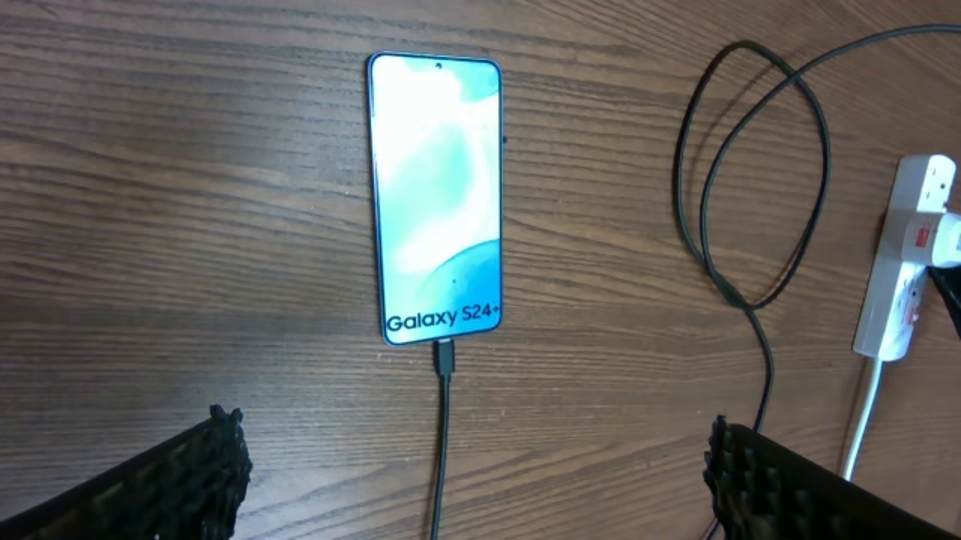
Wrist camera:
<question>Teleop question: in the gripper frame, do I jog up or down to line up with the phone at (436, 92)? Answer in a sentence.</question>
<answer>For pointing at the phone at (436, 92), the required vertical shift in the tool frame is up.</answer>
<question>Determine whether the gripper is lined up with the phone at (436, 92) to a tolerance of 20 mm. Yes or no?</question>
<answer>no</answer>
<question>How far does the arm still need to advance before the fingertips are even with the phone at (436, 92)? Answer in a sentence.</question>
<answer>For the fingertips to be even with the phone at (436, 92), the arm must advance 205 mm.</answer>
